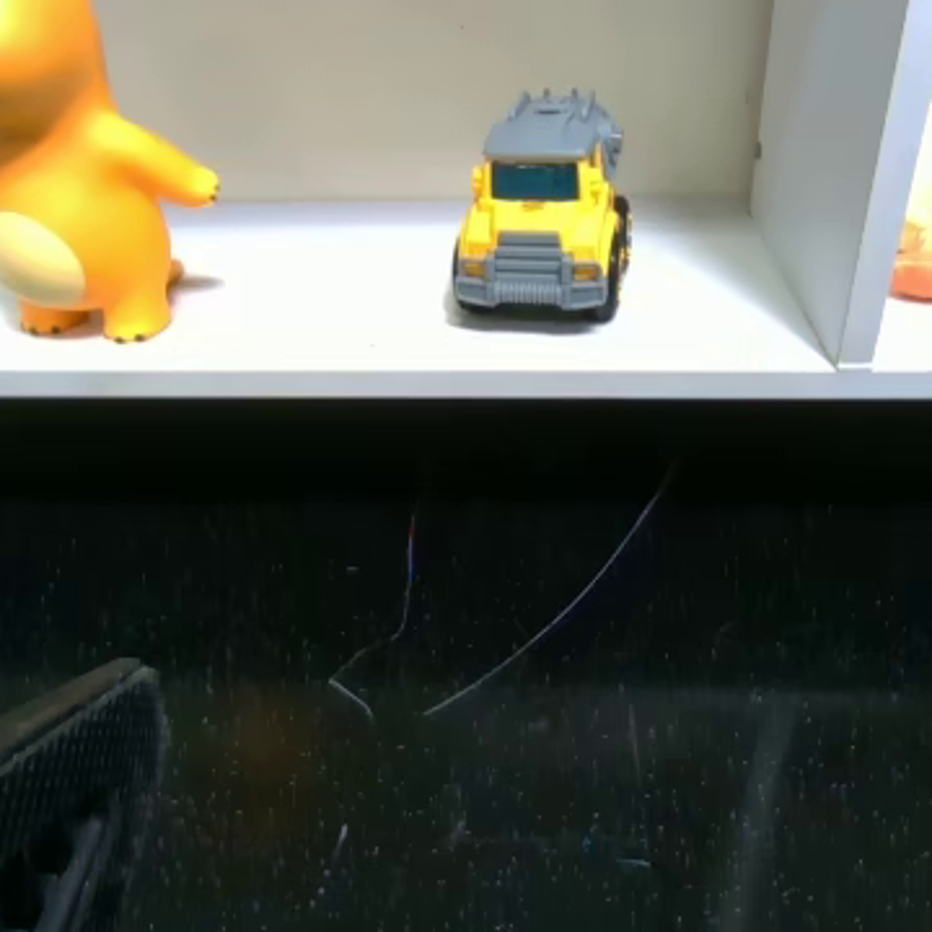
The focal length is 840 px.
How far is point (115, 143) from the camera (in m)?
0.301
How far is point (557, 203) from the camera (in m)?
0.307
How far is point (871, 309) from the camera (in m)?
0.296
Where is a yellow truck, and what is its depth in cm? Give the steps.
Location: (542, 257)
Opposite edges: (538, 307), (554, 97)
Size in pixels = √((554 - 538)² + (307 - 97)²) = 211 px
Actual size ≈ 7.8 cm
Depth = focal length × actual size / size in pixels = 840 × 7.8 / 211 = 31.1 cm
